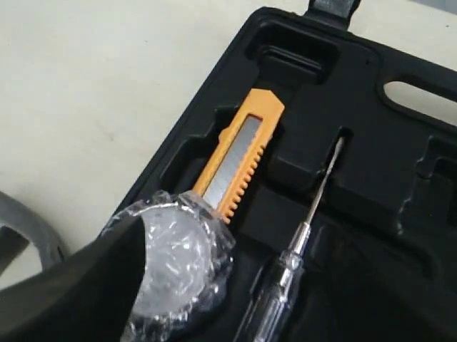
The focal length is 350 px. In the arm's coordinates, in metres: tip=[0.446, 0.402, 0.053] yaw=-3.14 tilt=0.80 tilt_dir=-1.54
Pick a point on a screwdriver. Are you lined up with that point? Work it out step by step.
Screwdriver: at (268, 311)
Going straight down, the gripper lands at: (232, 274)
Gap right in the picture ~ 0.016 m
Gap up in the picture ~ -0.016 m
Picture right, in the arm's axes = (cos(yaw), sin(yaw)) = (cos(-3.14), sin(-3.14)) = (-1.000, -0.002)
Picture up, in the arm's axes = (-sin(yaw), cos(yaw)) = (0.002, -1.000)
Move = gap right * picture right + gap up * picture up = 0.016 * (-1.000, -0.002) + (-0.016) * (0.002, -1.000) = (-0.016, 0.016) m
Target = tip + move = (0.446, 0.402) + (-0.016, 0.016) = (0.430, 0.418) m
Distance to move = sqrt((-0.016)**2 + 0.016**2) = 0.023 m
Lined up (within 0.02 m)? 0.023 >= 0.02, so no
